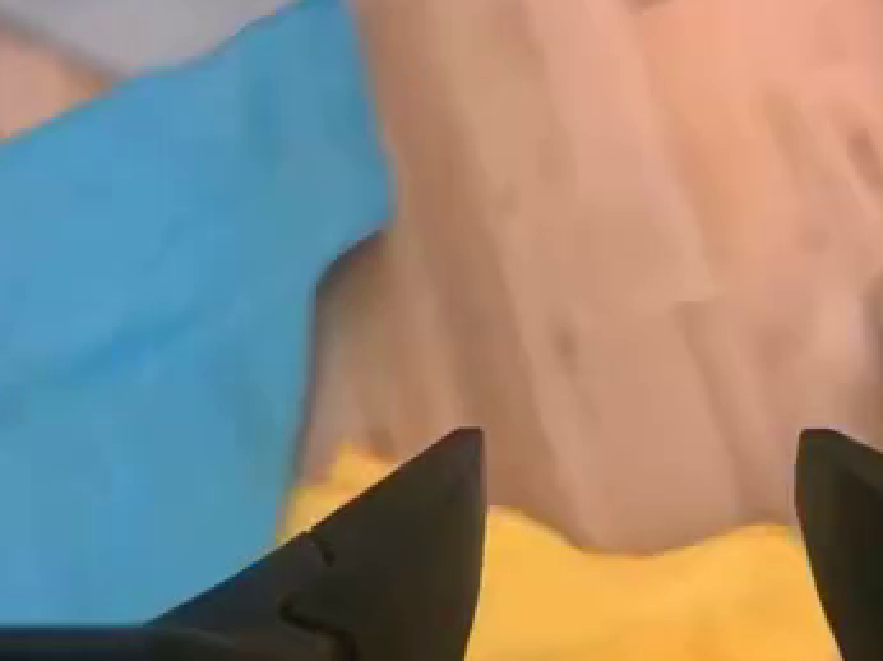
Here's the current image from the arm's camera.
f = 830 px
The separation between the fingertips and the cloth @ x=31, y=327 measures 44 cm.
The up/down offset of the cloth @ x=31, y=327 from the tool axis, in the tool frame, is 10 cm down.
